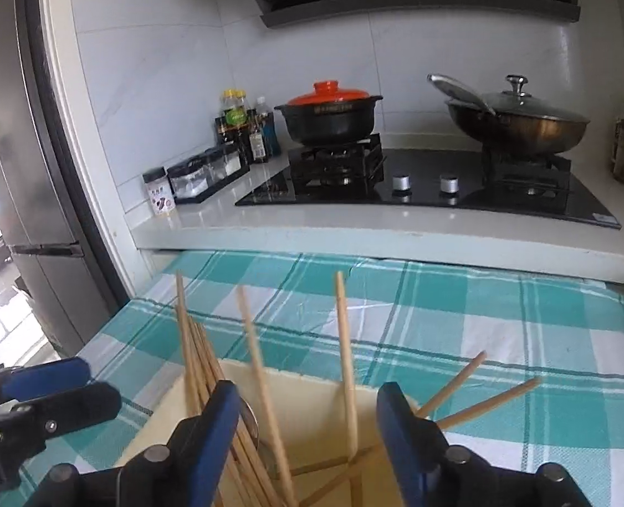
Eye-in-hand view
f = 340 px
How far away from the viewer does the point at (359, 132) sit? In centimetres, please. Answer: 72.8
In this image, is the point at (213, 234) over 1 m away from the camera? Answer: no
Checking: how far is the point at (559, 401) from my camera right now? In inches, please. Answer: 10.0
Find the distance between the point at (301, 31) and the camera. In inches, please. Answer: 35.3
